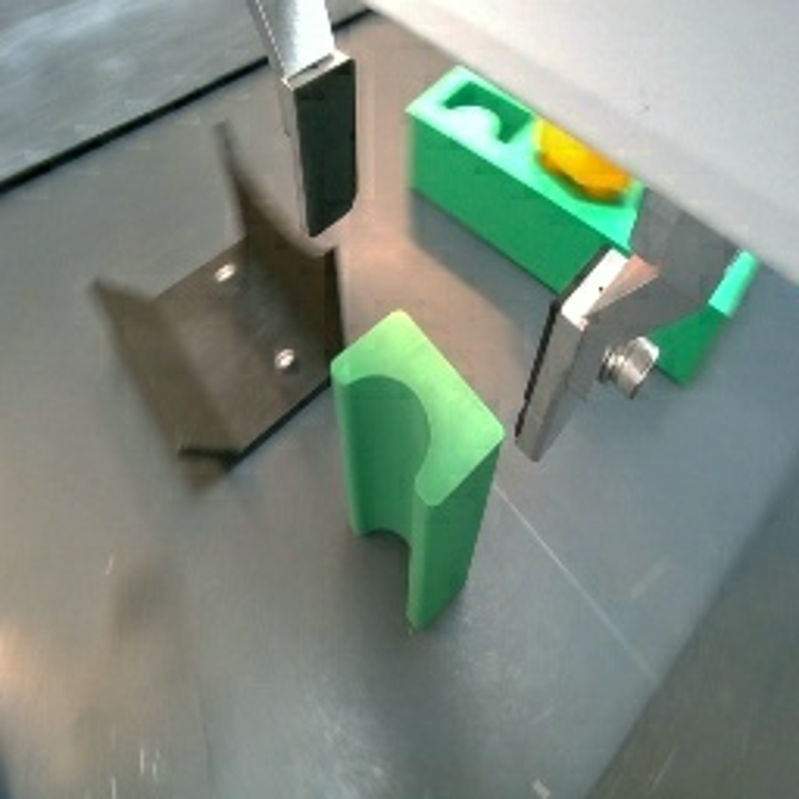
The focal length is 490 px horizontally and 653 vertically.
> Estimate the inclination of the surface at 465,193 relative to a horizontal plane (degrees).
90
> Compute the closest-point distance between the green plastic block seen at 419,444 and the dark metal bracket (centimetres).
6.3
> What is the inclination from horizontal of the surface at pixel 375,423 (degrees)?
89
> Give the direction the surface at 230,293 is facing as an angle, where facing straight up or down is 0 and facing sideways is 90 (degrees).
1
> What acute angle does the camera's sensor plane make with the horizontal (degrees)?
36
